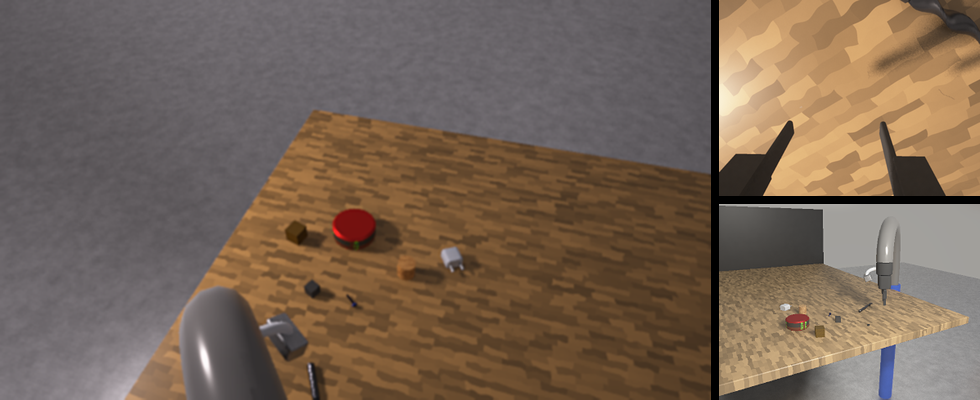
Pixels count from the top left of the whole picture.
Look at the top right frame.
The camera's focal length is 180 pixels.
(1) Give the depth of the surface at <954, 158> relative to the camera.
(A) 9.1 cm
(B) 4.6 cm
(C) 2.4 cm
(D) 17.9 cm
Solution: D
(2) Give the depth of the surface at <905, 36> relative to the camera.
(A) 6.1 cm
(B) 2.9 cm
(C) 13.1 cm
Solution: C
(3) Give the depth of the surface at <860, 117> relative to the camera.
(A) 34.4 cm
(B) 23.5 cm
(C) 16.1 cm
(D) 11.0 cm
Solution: C
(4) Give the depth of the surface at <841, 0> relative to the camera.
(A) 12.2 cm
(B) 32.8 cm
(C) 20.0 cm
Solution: A
